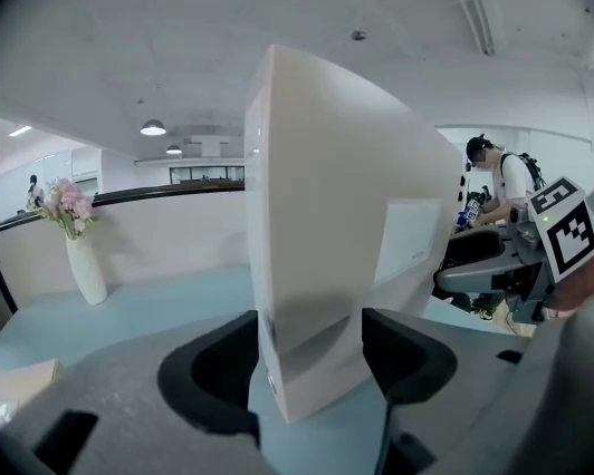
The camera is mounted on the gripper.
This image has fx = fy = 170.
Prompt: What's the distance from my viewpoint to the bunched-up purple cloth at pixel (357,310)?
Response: not in this picture

